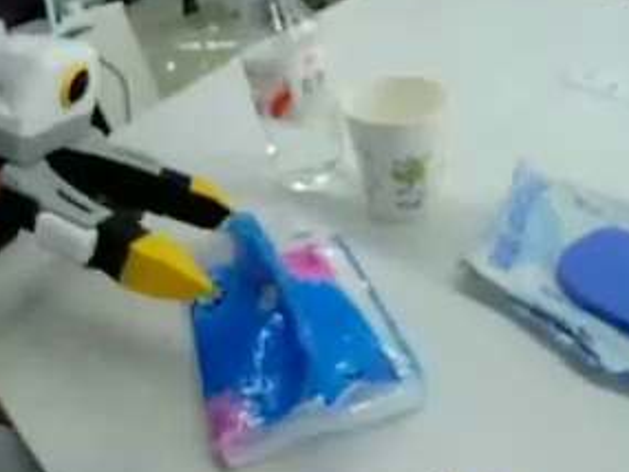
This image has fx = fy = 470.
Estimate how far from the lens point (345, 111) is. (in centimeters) approximately 28.5 centimeters
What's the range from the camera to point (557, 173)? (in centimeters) approximately 33.4 centimeters
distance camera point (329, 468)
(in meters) approximately 0.195 meters
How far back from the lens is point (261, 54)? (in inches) approximately 11.6 inches
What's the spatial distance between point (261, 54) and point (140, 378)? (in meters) approximately 0.221 meters
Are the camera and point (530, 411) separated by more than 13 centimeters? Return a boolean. true
